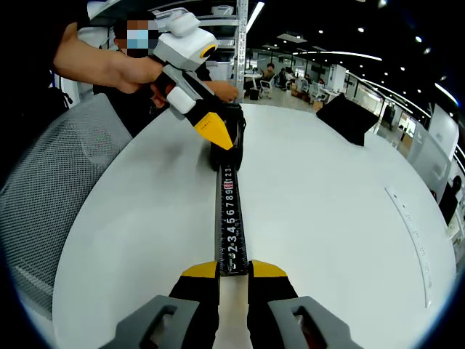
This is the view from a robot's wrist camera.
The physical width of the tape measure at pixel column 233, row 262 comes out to 0.9 inches.
